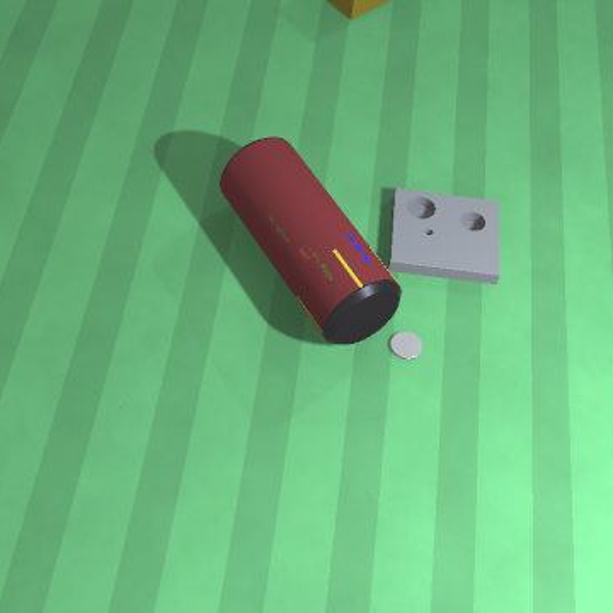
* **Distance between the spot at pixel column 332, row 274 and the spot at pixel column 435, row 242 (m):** 0.10
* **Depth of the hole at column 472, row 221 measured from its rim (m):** 0.01
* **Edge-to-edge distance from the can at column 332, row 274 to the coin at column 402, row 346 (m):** 0.01
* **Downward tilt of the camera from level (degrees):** 53
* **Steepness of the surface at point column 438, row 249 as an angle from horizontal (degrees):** 0
